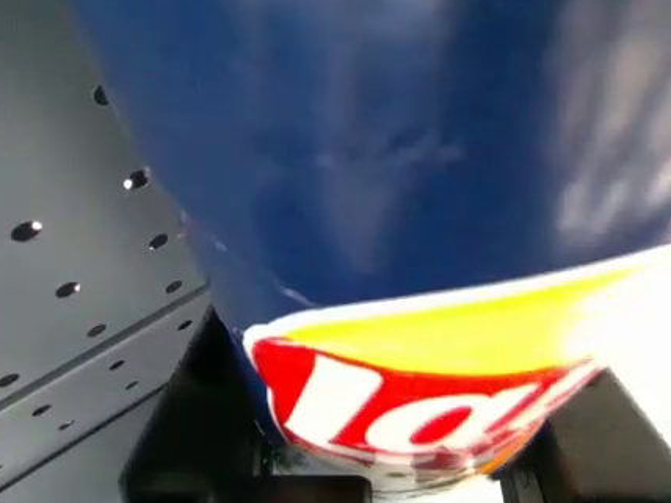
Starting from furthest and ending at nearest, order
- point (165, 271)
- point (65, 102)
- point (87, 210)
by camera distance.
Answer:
point (165, 271), point (87, 210), point (65, 102)

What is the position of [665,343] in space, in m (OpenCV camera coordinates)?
(0.141, 0.040, 0.224)

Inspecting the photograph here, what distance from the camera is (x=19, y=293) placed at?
10.9cm

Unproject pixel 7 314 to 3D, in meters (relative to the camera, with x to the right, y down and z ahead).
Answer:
(-0.071, 0.014, 0.111)

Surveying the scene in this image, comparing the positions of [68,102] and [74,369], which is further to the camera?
[74,369]

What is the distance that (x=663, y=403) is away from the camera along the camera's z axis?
208 mm

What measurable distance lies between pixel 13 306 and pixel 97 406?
7.5cm

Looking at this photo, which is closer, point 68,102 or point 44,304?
point 68,102

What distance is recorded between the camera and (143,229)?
11.9 cm

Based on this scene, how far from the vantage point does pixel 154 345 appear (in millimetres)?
165

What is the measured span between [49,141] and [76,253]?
0.103 feet

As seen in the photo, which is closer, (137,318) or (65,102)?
(65,102)

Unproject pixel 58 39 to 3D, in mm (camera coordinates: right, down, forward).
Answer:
(-40, -31, 75)

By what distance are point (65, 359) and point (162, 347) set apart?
0.034 meters

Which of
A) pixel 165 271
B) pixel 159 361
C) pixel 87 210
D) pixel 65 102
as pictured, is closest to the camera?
pixel 65 102

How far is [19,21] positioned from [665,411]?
240 mm

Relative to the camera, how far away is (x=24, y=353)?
0.125m

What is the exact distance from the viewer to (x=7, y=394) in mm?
134

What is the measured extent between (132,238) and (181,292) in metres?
0.036

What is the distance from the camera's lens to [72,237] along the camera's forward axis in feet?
0.348

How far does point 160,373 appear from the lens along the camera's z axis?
0.185 meters

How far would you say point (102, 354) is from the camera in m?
0.149
